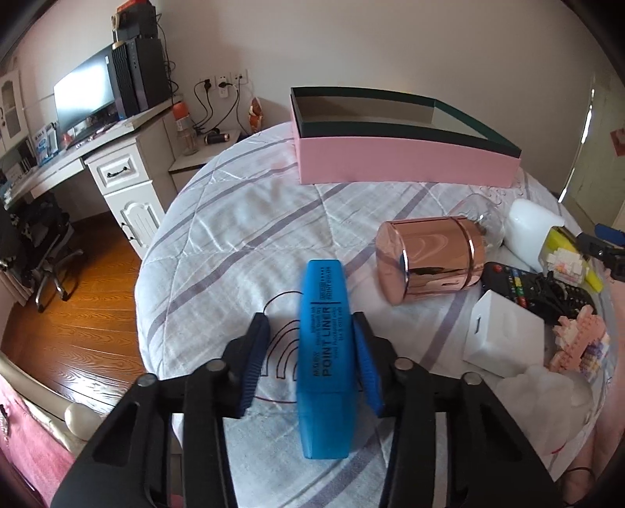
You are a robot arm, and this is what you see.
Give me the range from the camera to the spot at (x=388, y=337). 11.3 centimeters
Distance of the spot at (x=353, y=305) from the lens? 12.7 centimeters
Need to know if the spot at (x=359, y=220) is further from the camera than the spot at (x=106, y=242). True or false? false
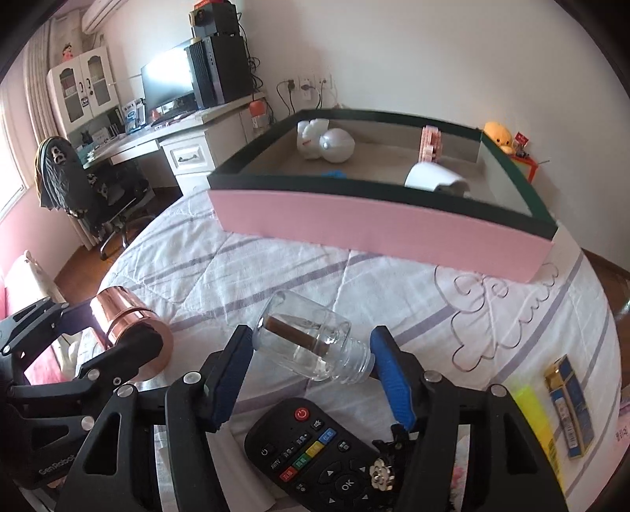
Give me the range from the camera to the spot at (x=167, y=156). 91.1 centimeters
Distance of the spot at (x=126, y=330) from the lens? 10.0 centimeters
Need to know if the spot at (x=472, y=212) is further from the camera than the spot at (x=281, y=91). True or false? false
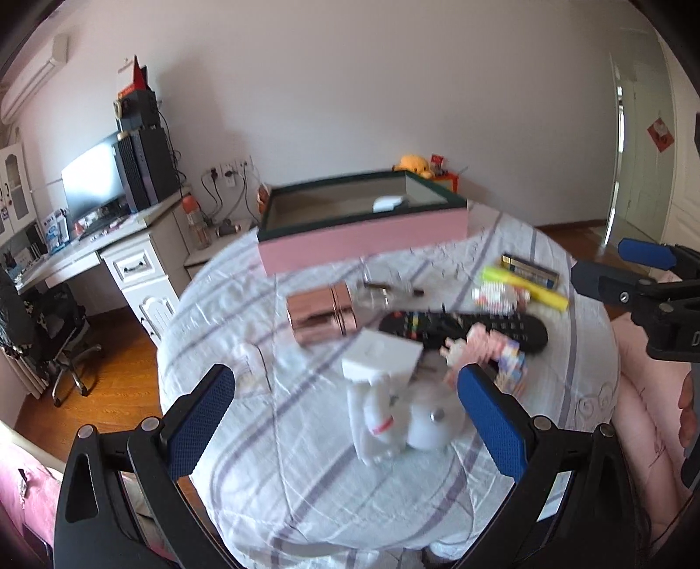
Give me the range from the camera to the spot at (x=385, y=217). 32.3 centimeters
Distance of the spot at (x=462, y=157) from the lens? 141.8 centimeters
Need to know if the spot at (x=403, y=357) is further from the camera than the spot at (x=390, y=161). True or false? false
